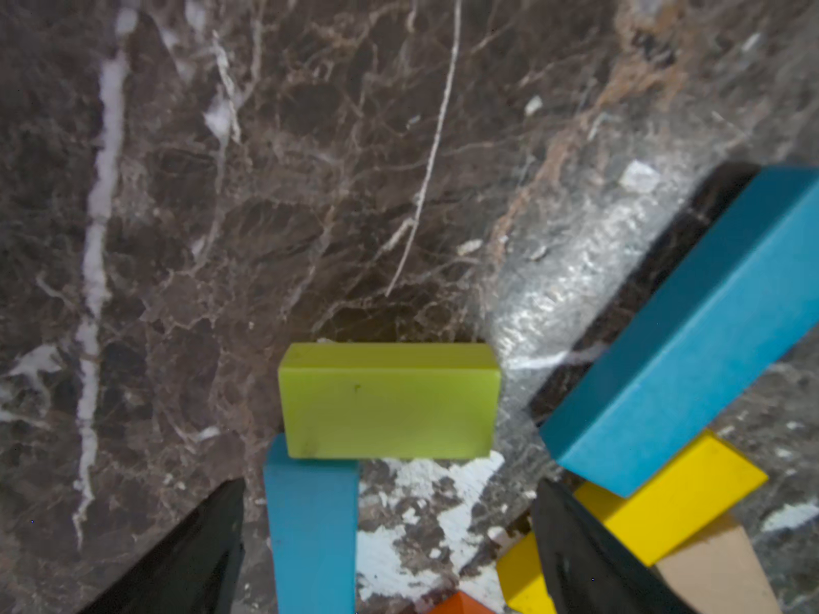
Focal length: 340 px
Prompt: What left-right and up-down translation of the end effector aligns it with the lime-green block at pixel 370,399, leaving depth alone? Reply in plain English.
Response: The move is 0.5 centimeters to the left and 2.4 centimeters up.

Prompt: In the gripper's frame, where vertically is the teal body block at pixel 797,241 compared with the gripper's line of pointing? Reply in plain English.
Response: Approximately 6.5 centimeters up.

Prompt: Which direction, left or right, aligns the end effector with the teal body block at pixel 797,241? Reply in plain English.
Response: Should be right.

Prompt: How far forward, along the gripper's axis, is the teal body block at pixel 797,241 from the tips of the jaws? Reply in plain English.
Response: Roughly 1.2 centimeters ahead of the tips.

